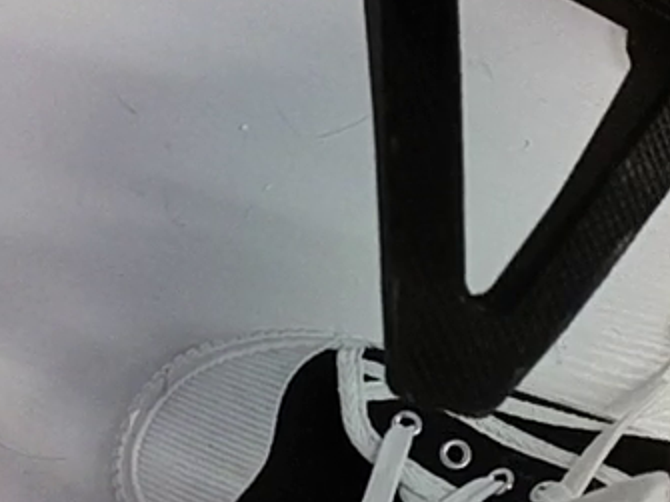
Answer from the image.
Between point x=451, y=363 and point x=373, y=221, the object deeper in the scene is point x=373, y=221.
The direct distance between point x=387, y=175 and point x=7, y=343 works out to 219 millimeters.
Measured from the camera, point x=7, y=343 sits behind point x=413, y=285 by 166 millimeters.
The distance separating point x=413, y=285 and point x=49, y=265 is roughly 220 millimeters.
Point x=387, y=175 and point x=49, y=265 differ in depth, and the closer of them is point x=387, y=175.
The distance between the camera and point x=663, y=457 comes out to 161 millimeters.
